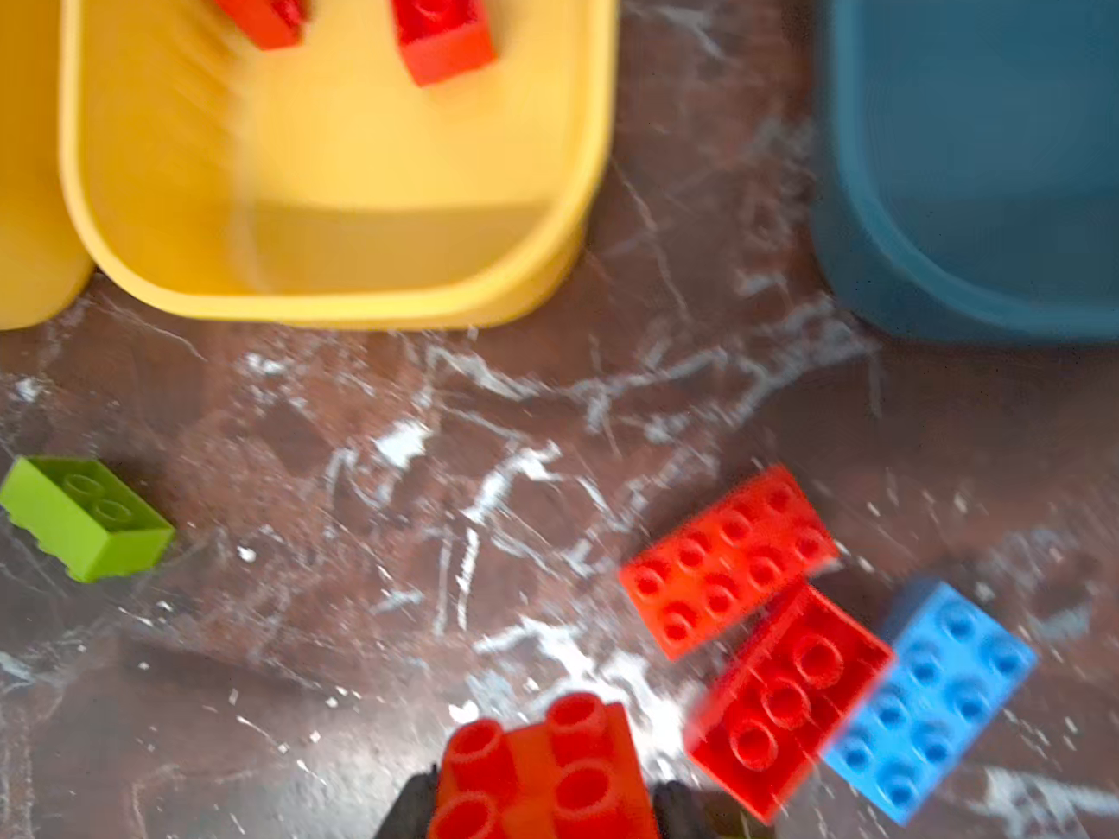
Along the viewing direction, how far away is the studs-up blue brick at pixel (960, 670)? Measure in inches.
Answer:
Estimated at 7.0 in.
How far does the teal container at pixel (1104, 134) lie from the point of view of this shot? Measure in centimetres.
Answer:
Looks like 18.7 cm.
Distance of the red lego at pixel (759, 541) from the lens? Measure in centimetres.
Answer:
Approximately 18.8 cm.
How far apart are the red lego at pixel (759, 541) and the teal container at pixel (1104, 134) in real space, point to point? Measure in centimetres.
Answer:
They're about 16.5 cm apart.
